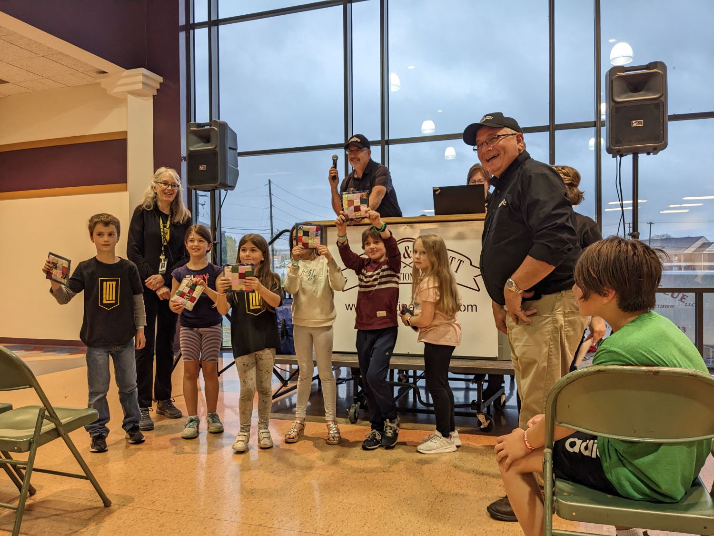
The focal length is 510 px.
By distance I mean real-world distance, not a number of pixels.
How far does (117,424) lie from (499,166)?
3099 millimetres

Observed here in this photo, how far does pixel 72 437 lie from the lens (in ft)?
10.9

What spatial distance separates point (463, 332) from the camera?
3.70 m

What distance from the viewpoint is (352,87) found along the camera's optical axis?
6.63 meters

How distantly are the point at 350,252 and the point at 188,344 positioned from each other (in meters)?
1.20

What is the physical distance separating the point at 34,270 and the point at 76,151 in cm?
189

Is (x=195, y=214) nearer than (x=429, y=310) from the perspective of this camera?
No

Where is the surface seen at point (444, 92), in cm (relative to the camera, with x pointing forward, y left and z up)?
(637, -109, 219)

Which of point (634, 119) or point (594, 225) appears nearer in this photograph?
point (594, 225)

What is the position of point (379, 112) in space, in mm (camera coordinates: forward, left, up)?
(6473, -286, 1970)

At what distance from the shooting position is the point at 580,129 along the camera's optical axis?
19.2ft

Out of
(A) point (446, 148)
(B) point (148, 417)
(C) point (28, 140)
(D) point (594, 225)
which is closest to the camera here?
(D) point (594, 225)

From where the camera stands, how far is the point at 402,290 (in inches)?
151

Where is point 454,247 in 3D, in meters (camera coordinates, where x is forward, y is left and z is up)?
(3.72, -0.71, 0.15)

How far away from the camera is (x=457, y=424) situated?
11.7 ft

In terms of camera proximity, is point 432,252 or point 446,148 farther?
point 446,148

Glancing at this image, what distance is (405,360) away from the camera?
12.0ft

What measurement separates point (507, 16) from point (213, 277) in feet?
16.4

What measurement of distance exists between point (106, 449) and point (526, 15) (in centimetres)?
617

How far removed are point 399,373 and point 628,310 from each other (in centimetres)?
316

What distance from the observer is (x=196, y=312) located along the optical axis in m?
3.33

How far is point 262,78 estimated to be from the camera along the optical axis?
7.10 meters

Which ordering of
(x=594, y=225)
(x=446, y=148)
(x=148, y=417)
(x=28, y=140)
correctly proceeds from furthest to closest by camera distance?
(x=28, y=140) > (x=446, y=148) > (x=148, y=417) > (x=594, y=225)
